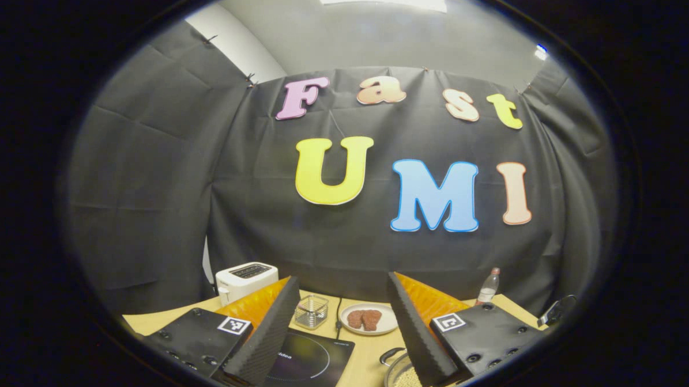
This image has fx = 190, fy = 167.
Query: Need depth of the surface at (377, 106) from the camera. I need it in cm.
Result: 79.5 centimeters.
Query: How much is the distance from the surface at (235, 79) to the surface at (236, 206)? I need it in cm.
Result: 102.9 centimeters.
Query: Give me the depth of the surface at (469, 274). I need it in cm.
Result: 55.0 centimeters.
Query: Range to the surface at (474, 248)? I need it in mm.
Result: 565 millimeters.
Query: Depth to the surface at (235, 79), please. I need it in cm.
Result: 89.5 centimeters.
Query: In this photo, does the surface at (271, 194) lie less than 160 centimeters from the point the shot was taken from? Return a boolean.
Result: True
